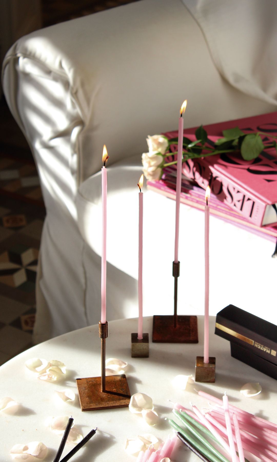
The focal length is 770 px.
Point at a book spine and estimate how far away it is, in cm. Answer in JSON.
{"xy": [225, 190], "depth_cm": 103.3}
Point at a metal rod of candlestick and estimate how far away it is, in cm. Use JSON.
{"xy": [103, 352], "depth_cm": 77.5}
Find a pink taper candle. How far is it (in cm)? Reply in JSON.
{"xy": [207, 283], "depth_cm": 78.9}
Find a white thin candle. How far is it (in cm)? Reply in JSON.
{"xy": [104, 241], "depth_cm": 74.7}
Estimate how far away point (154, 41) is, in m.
1.27
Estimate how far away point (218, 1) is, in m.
1.30
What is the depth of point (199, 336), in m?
0.89
